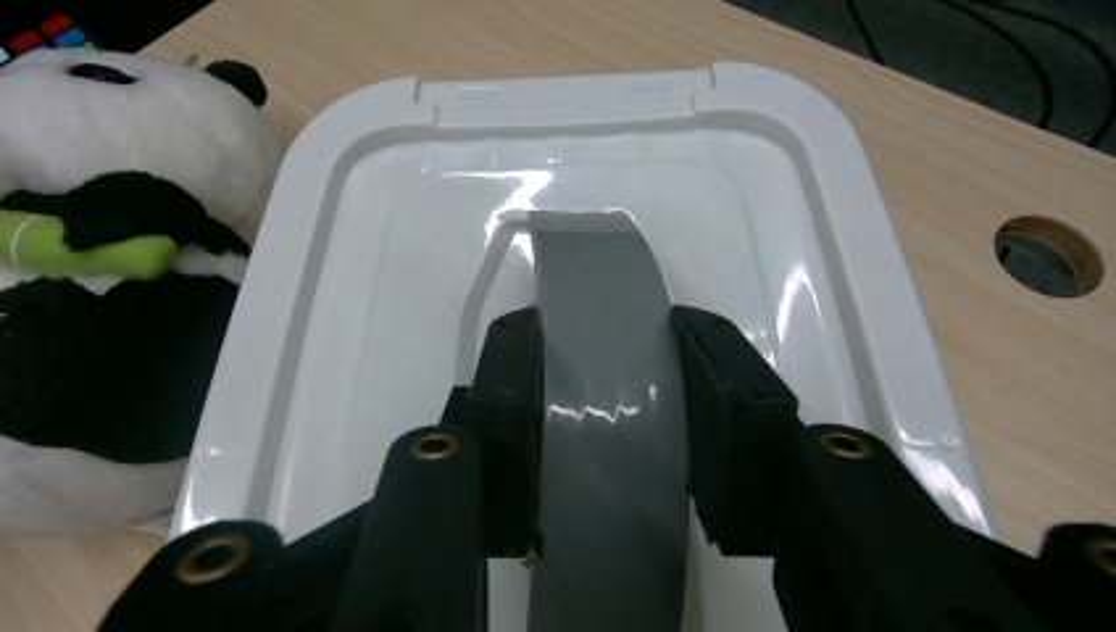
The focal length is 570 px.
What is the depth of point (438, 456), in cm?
6.9
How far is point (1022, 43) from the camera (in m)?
1.231
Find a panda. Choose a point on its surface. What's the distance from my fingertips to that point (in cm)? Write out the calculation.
Where the fingertips would meet: pixel (602, 349), depth ≈ 11.2 cm
Panda: pixel (140, 146), depth ≈ 22.7 cm
Forward = object depth - fingertip depth = 22.7 - 11.2 = 11.5 cm
Right of the fingertips ≈ -17.5 cm
Down from the fingertips ≈ -7.4 cm
Distance = √(forward² + right² + down²) = √(11.5² + (-17.5)² + (-7.4)²) = 22.2 cm
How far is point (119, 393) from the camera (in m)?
0.176
